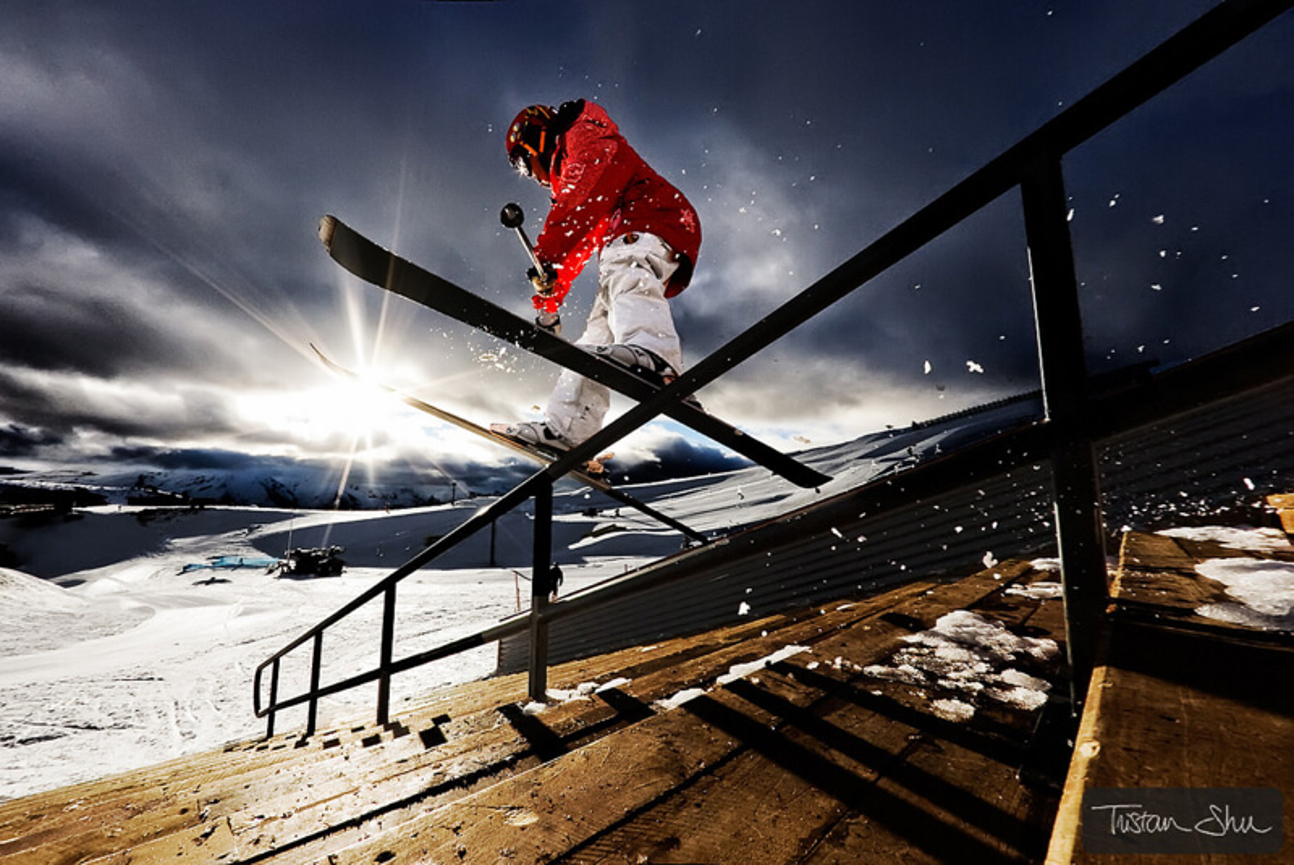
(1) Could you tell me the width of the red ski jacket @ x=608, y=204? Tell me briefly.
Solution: roughly 0.68 meters
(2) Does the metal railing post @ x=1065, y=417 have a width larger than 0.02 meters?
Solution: Yes
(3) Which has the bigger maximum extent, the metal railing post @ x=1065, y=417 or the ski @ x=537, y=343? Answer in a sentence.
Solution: bigger is the ski
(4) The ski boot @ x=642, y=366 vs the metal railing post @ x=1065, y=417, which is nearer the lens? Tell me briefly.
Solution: Looks like the metal railing post.
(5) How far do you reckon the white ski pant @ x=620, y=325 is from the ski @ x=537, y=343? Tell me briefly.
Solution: approx 0.48 meters
